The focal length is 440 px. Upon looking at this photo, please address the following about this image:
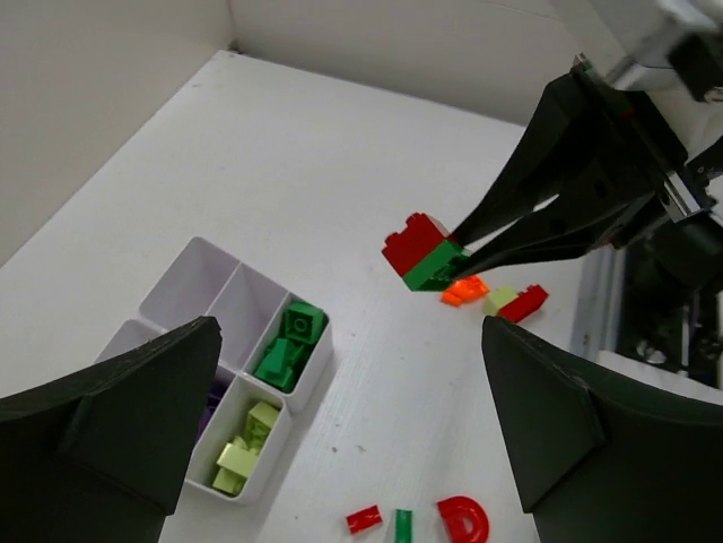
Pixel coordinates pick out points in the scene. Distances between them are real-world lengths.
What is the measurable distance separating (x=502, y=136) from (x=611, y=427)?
0.693 meters

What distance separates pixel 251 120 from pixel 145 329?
17.48 inches

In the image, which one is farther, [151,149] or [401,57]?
[401,57]

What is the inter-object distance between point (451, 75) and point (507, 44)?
4.10 inches

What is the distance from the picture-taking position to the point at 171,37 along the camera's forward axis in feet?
2.281

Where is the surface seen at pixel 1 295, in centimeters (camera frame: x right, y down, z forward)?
(-44.6, 2.2, 53.7)

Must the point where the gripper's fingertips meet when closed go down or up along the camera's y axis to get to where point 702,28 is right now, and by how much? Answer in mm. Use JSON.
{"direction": "up", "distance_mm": 80}

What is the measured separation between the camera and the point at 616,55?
13.1 cm

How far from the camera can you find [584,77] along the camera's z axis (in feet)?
0.576

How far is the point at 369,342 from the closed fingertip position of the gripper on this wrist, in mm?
369

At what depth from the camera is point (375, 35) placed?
2.418 ft

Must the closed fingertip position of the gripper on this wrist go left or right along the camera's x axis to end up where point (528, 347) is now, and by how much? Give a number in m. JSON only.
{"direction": "right", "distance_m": 0.047}

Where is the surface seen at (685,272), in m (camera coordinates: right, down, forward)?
(0.324, -0.006, 0.442)

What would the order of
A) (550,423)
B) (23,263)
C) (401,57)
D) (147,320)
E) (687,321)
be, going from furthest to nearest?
(401,57) → (23,263) → (687,321) → (147,320) → (550,423)

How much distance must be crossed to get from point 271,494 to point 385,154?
48.5 cm

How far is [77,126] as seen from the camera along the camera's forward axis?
0.593m

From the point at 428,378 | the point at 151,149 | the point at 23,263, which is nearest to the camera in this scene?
the point at 428,378

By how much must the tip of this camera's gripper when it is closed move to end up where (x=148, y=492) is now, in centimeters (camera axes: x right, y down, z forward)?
(-4.5, 3.4, -4.6)

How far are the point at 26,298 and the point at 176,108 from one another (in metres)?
0.373

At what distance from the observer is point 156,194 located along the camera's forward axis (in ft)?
2.058

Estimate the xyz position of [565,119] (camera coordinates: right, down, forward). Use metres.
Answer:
(0.083, -0.065, 0.181)

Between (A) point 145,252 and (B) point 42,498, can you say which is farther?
(A) point 145,252

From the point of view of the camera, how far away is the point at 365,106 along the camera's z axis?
73.4 cm

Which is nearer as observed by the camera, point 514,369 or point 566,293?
point 514,369

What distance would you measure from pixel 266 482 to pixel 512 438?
1.232 feet

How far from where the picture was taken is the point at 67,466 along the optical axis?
76mm

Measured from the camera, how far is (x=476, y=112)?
0.776 m
